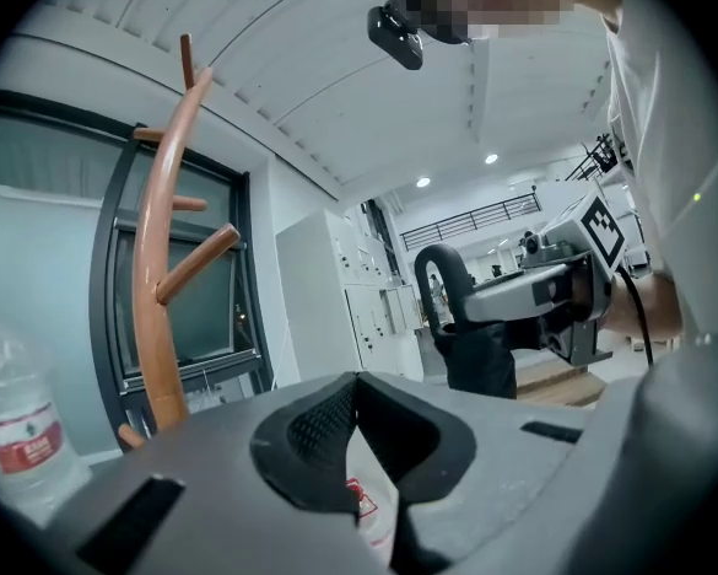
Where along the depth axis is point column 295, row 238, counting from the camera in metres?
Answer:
1.08 meters
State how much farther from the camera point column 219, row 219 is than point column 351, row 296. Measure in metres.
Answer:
0.22 meters
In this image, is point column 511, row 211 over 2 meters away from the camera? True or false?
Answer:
True
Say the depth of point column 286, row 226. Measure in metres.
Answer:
1.30 meters
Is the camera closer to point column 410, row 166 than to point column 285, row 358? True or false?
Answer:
False
